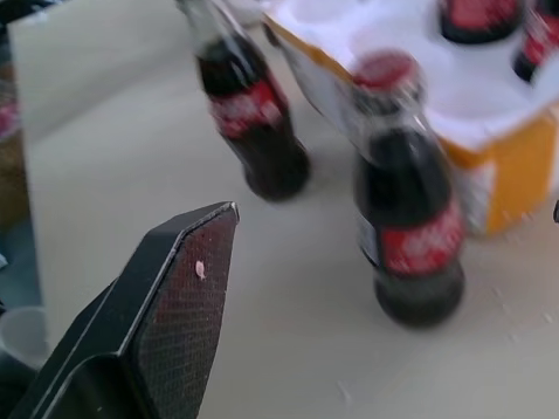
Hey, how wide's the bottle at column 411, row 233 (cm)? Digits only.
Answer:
4.2
